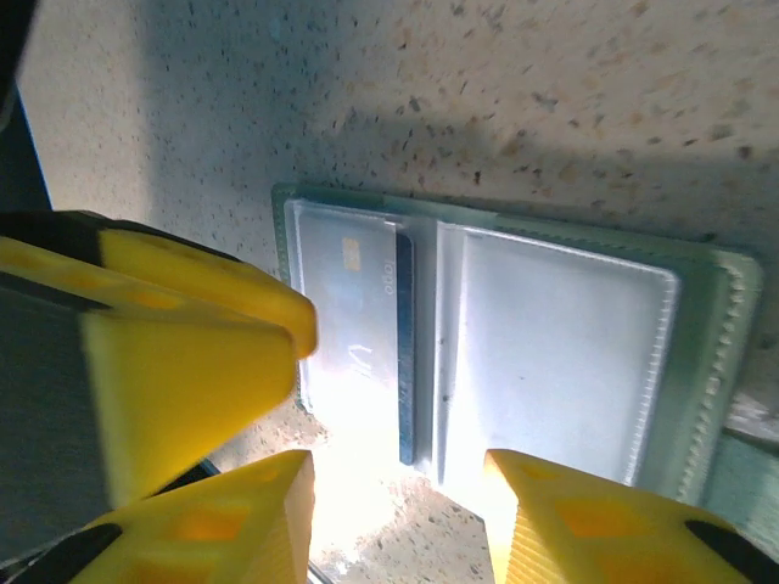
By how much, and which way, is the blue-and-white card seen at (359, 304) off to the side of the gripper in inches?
Approximately 0.5 inches left.
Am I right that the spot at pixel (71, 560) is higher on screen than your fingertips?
No.
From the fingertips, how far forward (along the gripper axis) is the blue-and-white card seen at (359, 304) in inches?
Something like 3.1 inches.
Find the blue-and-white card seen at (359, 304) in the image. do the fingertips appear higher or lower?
In the image, the fingertips appear lower than the blue-and-white card seen at (359, 304).
